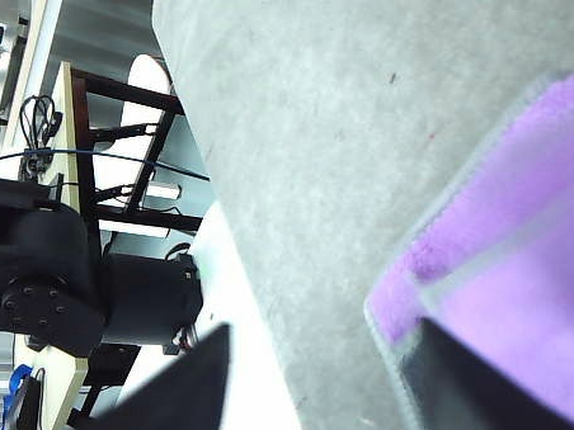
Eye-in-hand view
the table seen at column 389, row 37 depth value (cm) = 25.7
